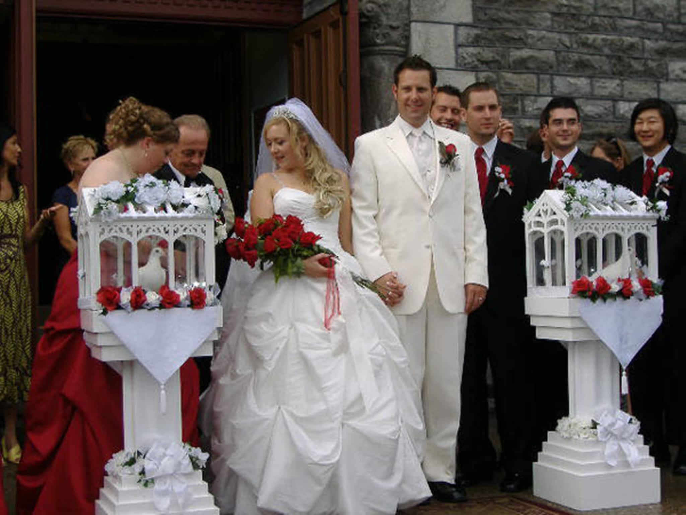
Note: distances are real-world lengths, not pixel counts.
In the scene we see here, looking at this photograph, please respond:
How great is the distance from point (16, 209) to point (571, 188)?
127 inches

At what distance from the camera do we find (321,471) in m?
4.76

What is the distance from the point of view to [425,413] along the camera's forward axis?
18.3 ft

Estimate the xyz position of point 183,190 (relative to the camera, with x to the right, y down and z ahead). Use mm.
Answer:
(-684, -285, 4684)

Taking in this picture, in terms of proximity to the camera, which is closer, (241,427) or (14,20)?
(241,427)

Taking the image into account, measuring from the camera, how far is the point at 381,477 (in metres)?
4.89

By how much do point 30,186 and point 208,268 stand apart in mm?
2642

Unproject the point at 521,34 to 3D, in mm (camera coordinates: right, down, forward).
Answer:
(1427, -1785, 8750)

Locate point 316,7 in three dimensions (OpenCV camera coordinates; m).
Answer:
(-0.20, -1.95, 8.49)

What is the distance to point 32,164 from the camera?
271 inches

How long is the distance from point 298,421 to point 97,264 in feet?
3.69

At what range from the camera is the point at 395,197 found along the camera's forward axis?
216 inches

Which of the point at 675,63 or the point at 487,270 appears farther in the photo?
the point at 675,63

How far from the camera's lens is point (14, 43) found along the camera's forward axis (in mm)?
7059

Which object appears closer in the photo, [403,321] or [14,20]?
[403,321]

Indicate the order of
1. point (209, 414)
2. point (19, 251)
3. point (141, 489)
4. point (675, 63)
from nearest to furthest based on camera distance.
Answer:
point (141, 489) → point (209, 414) → point (19, 251) → point (675, 63)

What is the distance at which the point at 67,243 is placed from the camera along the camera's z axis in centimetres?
679

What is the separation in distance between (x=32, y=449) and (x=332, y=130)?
378 cm

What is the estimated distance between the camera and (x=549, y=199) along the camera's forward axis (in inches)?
214

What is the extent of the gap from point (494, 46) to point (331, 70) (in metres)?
1.42

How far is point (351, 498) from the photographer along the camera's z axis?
4.82 metres

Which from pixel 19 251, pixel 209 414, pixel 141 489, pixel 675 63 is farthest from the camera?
pixel 675 63

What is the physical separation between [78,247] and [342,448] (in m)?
1.46
